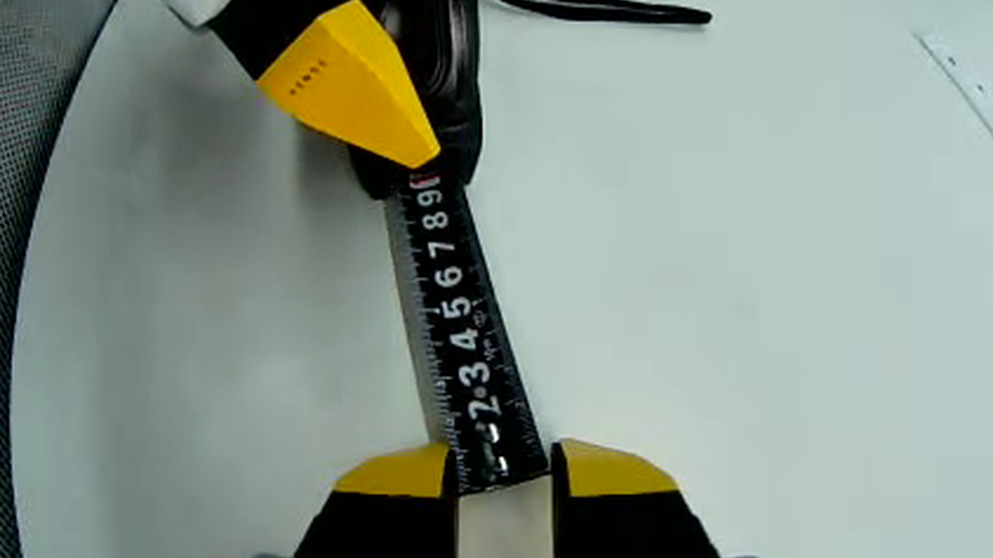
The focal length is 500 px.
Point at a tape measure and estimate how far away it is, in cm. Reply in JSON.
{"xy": [462, 351], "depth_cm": 12.7}
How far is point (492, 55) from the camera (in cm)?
20.7
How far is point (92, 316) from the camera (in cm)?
13.1
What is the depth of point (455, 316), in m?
0.13
